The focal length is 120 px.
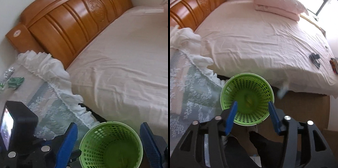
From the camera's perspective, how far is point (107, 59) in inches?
31.44

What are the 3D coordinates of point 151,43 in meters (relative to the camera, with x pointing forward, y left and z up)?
(0.744, -0.466, 0.304)

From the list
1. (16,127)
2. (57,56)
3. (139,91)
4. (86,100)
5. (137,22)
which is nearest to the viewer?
(16,127)

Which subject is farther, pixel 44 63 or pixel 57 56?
pixel 57 56

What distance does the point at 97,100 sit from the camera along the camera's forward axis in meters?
0.65

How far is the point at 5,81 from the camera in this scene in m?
0.58

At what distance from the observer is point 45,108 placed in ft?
1.28

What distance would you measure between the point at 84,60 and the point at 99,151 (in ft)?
2.02

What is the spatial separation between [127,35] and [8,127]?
995 millimetres

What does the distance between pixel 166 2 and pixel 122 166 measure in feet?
3.90

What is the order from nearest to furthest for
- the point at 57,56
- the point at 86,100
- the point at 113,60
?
the point at 86,100
the point at 113,60
the point at 57,56

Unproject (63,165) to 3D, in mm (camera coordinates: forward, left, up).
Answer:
(78, 19, -61)

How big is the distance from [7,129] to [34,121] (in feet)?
0.13

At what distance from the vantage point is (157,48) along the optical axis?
2.272ft

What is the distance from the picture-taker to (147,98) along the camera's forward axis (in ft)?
1.66

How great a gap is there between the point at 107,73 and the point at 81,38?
0.44 meters

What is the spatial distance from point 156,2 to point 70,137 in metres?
1.73

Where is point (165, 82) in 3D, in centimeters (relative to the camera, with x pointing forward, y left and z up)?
(51.7, -40.4, 1.3)

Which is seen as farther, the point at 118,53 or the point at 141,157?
the point at 118,53

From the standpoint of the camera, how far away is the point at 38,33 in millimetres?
749

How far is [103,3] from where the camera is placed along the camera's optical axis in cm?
102.3

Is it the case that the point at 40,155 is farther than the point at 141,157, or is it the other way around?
the point at 141,157

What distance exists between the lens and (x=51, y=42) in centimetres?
80.5
